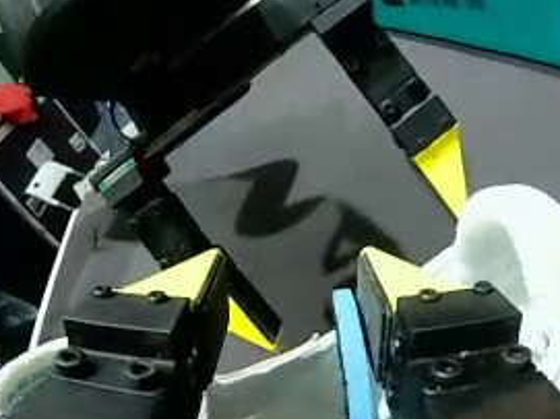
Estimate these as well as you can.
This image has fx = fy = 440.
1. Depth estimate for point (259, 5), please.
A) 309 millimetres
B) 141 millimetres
B
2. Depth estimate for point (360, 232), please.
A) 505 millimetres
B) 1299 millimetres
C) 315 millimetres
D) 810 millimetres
C
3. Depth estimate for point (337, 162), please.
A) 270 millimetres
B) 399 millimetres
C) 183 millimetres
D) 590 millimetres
B
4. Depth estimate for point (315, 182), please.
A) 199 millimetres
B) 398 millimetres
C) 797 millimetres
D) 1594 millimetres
B
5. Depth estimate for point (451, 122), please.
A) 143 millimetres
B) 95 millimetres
A
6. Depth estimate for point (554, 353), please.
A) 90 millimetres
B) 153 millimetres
A
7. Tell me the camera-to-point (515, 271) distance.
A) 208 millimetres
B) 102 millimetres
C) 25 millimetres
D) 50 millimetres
B
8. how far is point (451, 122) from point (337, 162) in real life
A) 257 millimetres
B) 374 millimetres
A
